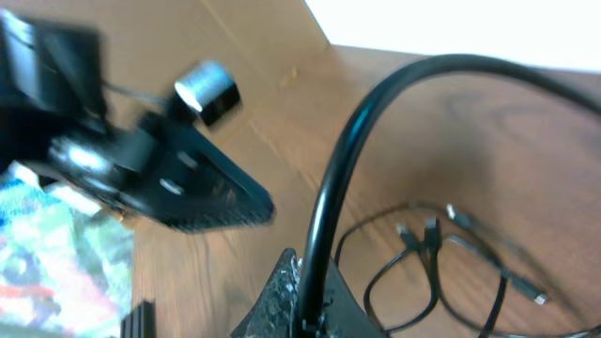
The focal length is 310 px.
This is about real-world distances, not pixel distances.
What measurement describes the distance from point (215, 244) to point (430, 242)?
1.345ft

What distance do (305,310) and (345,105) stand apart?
615 mm

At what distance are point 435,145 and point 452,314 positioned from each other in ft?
0.764

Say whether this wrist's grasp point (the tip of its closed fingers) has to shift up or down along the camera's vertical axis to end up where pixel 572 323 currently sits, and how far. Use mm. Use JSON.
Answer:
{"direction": "down", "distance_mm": 93}

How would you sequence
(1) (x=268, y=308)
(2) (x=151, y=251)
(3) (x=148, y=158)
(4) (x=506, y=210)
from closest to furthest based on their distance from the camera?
1. (1) (x=268, y=308)
2. (3) (x=148, y=158)
3. (4) (x=506, y=210)
4. (2) (x=151, y=251)

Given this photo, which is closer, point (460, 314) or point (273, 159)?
point (460, 314)

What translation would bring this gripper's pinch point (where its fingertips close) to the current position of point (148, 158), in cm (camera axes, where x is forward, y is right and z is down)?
(10.7, -9.9, -4.1)

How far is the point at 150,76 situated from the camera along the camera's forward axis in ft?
2.513

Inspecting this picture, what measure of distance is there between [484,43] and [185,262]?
2.207 ft

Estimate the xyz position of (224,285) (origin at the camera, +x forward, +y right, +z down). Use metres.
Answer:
(0.516, -0.124, 0.201)

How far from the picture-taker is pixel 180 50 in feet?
2.522

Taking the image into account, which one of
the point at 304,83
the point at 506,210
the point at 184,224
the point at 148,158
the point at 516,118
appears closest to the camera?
the point at 148,158

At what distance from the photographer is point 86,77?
0.715 feet

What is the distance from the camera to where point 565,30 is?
372 mm

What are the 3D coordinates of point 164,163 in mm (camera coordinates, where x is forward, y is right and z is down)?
(205, -90, -2)

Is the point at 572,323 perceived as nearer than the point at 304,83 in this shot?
Yes

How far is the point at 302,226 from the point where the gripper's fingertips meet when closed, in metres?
0.407

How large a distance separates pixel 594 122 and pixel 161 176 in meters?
0.446

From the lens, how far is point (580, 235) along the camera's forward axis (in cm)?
28.1

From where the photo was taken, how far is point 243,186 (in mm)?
208

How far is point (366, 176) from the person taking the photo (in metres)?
0.486

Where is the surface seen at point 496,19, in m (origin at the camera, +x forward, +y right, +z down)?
(0.432, 0.284, -0.212)

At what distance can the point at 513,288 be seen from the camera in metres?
0.284

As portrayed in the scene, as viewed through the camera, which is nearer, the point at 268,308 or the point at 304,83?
the point at 268,308

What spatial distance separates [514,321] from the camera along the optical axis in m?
0.269

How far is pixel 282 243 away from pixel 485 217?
0.295 meters

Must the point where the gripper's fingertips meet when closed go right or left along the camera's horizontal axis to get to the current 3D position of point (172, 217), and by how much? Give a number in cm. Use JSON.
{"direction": "left", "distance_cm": 8.0}
